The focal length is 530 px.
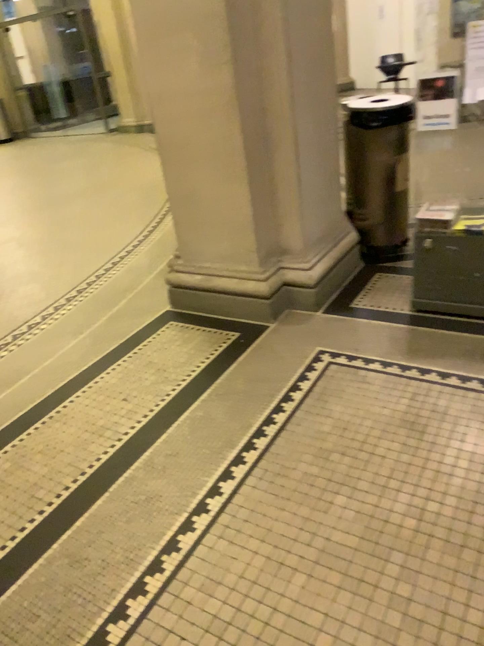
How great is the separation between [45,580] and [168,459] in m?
0.57

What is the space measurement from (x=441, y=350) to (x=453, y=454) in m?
0.67

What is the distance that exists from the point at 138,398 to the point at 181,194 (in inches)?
45.4

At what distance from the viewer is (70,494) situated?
189 centimetres

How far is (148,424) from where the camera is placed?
2199 millimetres

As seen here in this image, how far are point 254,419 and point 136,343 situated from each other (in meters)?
0.97

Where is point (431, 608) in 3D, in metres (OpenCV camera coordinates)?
(0.49, 0.75, 1.35)

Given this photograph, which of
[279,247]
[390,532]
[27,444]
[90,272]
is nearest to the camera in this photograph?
[390,532]

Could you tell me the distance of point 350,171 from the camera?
340cm

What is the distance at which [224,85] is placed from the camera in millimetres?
2449

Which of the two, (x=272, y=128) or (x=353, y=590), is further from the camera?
(x=272, y=128)

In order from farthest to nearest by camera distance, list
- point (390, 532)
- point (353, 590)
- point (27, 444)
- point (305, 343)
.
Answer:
point (305, 343) → point (27, 444) → point (390, 532) → point (353, 590)

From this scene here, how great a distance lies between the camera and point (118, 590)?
152 centimetres

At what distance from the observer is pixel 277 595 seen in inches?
56.9

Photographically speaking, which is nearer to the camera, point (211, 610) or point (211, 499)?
point (211, 610)

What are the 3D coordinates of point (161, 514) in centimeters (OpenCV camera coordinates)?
(-26, 66, 175)

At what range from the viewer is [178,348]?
2730mm

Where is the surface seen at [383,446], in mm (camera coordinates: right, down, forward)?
(509, 467, 1896)

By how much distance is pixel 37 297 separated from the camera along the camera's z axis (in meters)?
3.62

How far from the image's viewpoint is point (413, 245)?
262 centimetres

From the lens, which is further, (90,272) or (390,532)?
(90,272)

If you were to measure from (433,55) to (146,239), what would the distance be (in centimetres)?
279

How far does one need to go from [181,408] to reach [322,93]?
1789 millimetres
